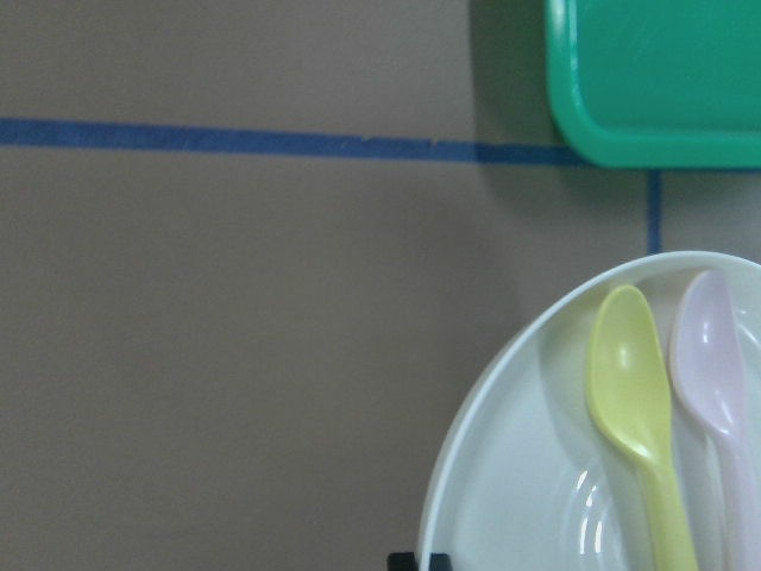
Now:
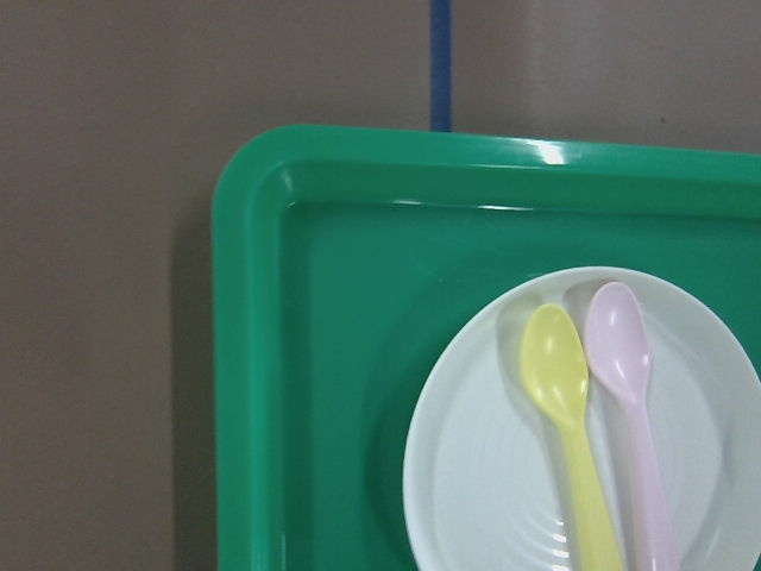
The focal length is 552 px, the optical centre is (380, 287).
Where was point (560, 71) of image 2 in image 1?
out of view
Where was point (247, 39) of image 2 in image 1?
out of view
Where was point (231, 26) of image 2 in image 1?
out of view
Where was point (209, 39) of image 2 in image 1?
out of view
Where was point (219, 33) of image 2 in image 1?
out of view
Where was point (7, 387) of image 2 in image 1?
out of view
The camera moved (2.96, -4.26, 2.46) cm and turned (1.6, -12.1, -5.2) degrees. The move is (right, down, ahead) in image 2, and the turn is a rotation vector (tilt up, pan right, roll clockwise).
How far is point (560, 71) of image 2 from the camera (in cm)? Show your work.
Match in image 1: out of view, so can't triangulate
Depth ≈ 26.8 cm
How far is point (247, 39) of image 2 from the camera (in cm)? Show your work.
Match in image 1: out of view, so can't triangulate
Depth ≈ 24.3 cm
